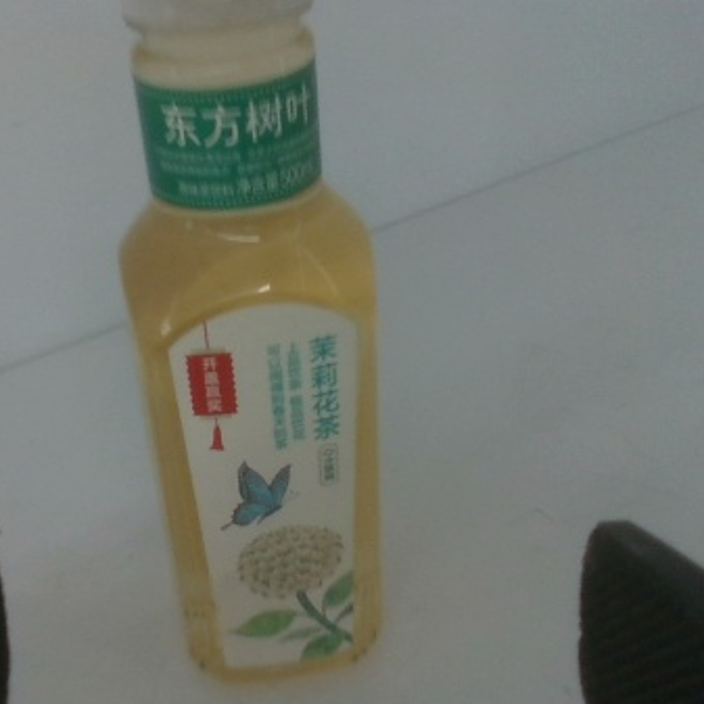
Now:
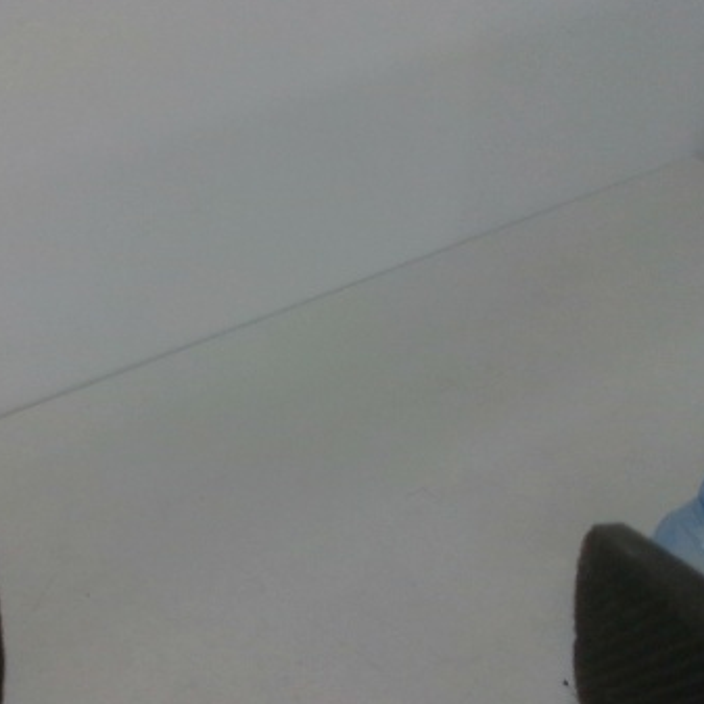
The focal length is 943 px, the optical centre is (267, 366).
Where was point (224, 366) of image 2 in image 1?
hidden
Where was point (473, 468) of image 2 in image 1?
[613, 472]
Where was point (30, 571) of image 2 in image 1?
out of view
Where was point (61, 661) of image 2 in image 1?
out of view
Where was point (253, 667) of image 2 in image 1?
out of view
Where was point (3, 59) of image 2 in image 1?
out of view
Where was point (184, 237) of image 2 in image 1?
[96, 130]
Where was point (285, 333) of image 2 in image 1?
hidden
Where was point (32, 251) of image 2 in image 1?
out of view
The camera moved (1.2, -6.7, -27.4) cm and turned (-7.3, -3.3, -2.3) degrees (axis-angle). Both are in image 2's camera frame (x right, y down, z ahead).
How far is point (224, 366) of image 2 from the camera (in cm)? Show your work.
In image 1: hidden, so can't triangulate
Estimated depth ≈ 72.2 cm
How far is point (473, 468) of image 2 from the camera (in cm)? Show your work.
In image 1: (613, 472)
Lens distortion: small
Without the rotation = (613, 472) rotated by (7.3, 3.3, 2.3) degrees = (671, 368)
Shift in x = 671 - 473 = 198 px
Pixels from centre = 671 - 267 = 404 px
Depth = (focal length · move right - pixels from centre · move ahead) / shift = (943 · 1.2 - 404 · (-27.4)) / 198 = (1131.6 - (-11069.6)) / 198 = 12201.2 / 198 = 61.6 cm
